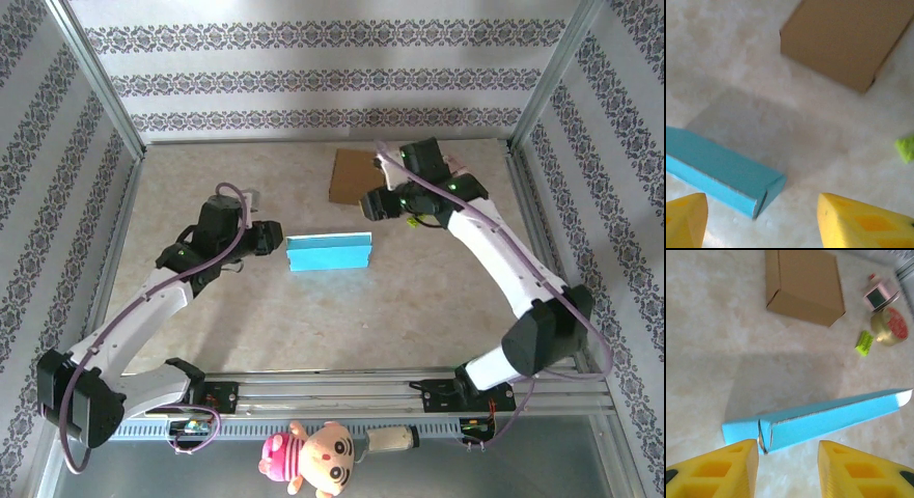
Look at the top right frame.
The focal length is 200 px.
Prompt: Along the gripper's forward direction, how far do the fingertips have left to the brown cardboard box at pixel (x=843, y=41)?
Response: roughly 229 mm

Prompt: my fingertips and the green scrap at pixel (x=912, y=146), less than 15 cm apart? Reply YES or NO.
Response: NO

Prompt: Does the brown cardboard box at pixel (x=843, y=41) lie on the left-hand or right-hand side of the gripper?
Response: right

